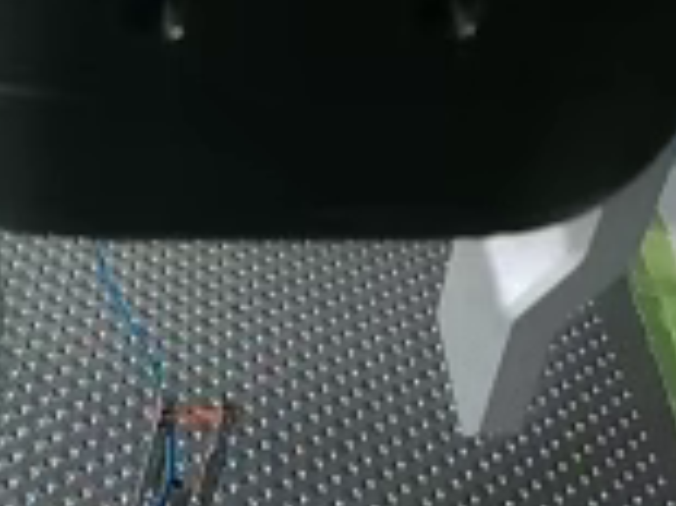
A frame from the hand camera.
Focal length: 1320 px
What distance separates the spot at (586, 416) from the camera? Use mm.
Approximately 856 mm
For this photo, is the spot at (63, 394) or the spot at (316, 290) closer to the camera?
The spot at (63, 394)
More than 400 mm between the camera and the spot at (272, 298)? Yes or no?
Yes
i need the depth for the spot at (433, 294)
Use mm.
Approximately 932 mm
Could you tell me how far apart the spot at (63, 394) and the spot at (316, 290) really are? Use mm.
Approximately 216 mm
